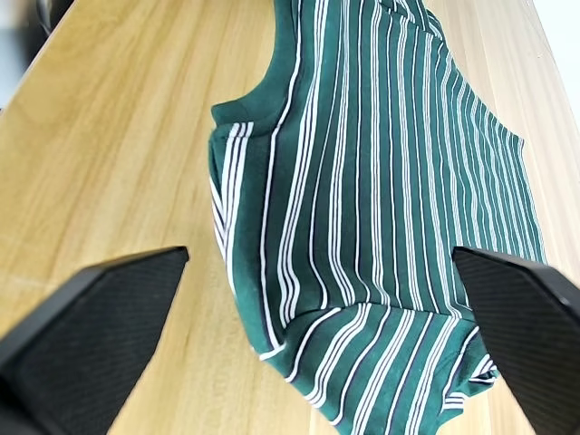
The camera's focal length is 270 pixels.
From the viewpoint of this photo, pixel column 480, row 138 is 13.8 inches away.
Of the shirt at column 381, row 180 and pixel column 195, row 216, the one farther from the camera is the shirt at column 381, row 180.
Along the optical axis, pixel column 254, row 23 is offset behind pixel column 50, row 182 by 3.1 inches.
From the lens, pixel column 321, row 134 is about 7.9 inches away.
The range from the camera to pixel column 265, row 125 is 6.7 inches.
